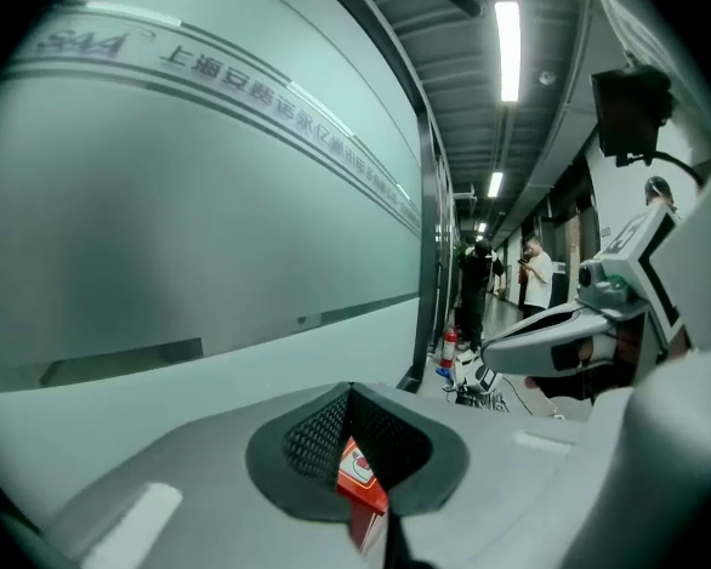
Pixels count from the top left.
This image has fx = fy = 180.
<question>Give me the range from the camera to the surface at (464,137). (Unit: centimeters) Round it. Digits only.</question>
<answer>228</answer>
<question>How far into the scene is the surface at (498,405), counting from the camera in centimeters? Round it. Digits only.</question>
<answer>104</answer>
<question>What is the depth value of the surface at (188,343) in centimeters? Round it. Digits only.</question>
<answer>22</answer>
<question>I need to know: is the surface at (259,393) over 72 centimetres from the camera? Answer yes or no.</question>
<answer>No</answer>
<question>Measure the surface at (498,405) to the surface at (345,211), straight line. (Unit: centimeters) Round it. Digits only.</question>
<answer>170</answer>
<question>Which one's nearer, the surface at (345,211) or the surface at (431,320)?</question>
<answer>surface at (345,211)</answer>
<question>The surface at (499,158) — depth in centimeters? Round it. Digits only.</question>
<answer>246</answer>
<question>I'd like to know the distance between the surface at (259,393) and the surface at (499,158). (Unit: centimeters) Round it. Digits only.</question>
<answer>436</answer>
